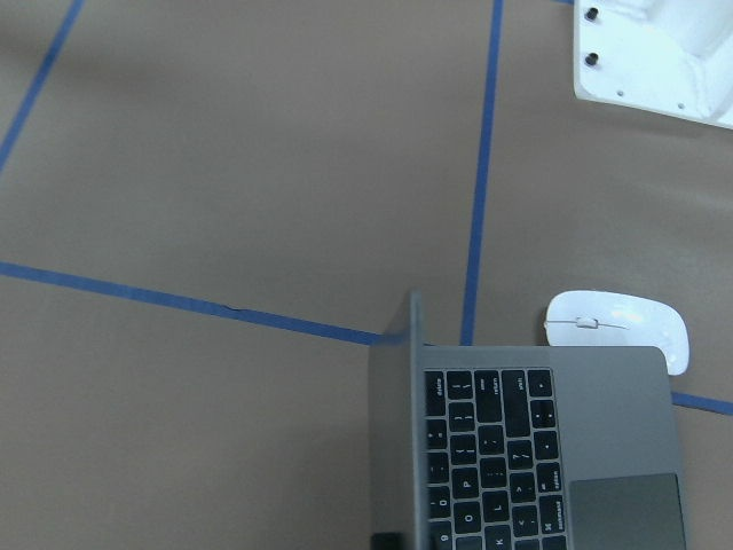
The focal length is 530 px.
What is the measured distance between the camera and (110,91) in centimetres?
48.4

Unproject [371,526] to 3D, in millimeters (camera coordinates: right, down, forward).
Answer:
(4, 174, 371)

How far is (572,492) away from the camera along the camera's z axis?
0.34 metres

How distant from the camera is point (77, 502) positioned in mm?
371

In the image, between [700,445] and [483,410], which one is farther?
[700,445]

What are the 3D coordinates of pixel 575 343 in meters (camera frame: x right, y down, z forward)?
(0.162, 0.051, 0.414)

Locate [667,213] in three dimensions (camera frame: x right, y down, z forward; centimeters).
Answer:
(26.9, -5.7, 47.5)

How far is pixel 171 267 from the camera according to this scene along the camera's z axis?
1.431ft

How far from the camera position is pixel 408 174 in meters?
0.48

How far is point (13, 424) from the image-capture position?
1.272 ft

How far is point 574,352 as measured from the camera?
14.73 inches

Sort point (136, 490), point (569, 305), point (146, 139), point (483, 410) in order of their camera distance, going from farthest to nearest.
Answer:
point (146, 139) > point (569, 305) > point (136, 490) > point (483, 410)

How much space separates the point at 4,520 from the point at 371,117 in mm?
431

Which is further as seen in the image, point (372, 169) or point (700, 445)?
point (372, 169)

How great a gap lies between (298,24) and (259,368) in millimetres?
352

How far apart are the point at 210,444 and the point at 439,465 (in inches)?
6.70

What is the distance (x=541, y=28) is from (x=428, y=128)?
17.9cm

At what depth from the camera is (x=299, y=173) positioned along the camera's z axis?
1.557 feet

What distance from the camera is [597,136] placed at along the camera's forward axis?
50.3 cm

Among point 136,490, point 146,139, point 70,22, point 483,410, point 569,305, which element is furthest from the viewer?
point 70,22

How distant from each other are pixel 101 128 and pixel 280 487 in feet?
1.12

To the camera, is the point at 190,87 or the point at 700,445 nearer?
the point at 700,445

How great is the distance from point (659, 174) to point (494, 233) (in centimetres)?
17.1
